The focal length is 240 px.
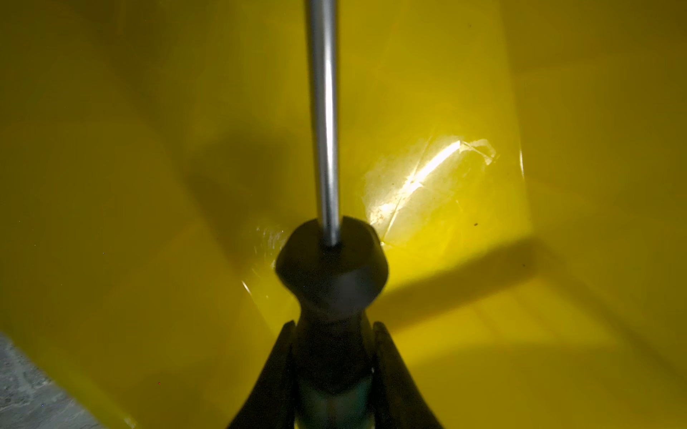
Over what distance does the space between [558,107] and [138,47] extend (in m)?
0.174

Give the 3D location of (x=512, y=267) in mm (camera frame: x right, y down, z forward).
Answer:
(101, 33, 140)

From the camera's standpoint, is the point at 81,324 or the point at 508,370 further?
the point at 508,370

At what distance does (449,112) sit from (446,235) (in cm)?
6.1

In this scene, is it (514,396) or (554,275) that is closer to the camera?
(514,396)

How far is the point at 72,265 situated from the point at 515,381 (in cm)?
16.5

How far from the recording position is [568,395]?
9.5cm

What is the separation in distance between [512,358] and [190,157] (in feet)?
0.584

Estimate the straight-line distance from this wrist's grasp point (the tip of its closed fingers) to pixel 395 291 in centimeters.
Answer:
6.1

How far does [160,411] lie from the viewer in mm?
73

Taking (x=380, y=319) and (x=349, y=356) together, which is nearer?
(x=349, y=356)

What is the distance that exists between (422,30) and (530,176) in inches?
3.32

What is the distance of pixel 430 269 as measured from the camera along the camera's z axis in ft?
0.461

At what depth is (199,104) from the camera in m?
0.111

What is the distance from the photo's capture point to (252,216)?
128 millimetres

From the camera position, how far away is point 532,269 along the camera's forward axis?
0.452 feet

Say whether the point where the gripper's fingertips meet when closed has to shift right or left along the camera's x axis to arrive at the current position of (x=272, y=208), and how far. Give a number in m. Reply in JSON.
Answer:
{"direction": "left", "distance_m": 0.035}

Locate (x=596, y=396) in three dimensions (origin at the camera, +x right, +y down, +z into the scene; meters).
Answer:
(0.098, 0.068, 0.092)

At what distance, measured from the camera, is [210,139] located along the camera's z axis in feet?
0.379

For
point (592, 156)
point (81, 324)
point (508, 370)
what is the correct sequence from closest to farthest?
point (81, 324) < point (592, 156) < point (508, 370)

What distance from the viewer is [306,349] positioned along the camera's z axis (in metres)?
0.068

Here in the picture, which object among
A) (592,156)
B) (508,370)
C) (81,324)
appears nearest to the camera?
(81,324)

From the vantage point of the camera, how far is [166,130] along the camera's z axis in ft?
0.372

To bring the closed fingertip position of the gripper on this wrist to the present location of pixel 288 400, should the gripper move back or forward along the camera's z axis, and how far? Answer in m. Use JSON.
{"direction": "back", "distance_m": 0.031}

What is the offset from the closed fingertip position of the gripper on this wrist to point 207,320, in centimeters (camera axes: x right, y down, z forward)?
(-5.6, -0.6, 0.8)

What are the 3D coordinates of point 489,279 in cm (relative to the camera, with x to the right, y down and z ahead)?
(8.8, 4.0, 14.2)

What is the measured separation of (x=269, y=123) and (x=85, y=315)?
0.089 meters
